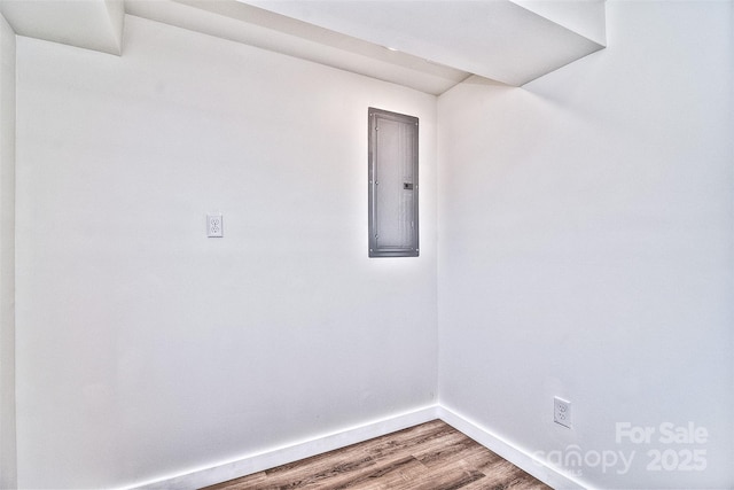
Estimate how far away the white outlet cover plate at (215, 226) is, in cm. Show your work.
Endpoints: (214, 214), (214, 238)
Physical size ≈ 11.4 cm
Size in pixels = 238 − 214 = 24 px
Focal length ≈ 360 px
Depth = focal length × physical size ÷ size in pixels = 360 × 11.4 ÷ 24 = 171.0 cm
